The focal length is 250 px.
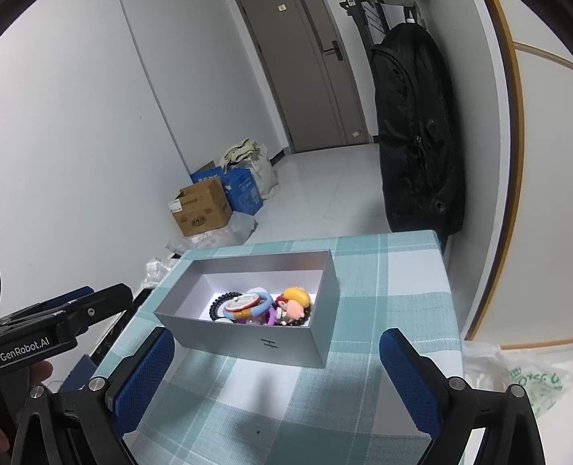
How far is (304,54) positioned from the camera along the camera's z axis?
6.389 ft

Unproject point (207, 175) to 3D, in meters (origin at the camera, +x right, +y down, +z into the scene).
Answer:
(-0.455, -0.341, 1.378)

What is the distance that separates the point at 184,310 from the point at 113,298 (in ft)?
0.531

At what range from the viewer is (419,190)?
39.7 centimetres

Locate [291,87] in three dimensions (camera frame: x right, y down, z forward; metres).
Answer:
(0.056, -1.461, 2.199)

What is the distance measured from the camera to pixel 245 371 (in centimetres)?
21.5

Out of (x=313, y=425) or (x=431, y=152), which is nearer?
(x=313, y=425)

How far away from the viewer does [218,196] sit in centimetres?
123.6

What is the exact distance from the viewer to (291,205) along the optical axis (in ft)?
5.008

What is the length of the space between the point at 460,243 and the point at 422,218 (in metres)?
0.137

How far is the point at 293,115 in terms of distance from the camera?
238.2cm

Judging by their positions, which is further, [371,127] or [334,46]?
[371,127]

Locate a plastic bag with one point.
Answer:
(522, 382)

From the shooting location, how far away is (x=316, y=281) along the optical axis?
0.269 m

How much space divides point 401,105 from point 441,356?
1.138 feet

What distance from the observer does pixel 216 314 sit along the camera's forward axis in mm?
292

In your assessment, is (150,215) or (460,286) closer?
(460,286)

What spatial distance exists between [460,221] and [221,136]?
1.672 meters
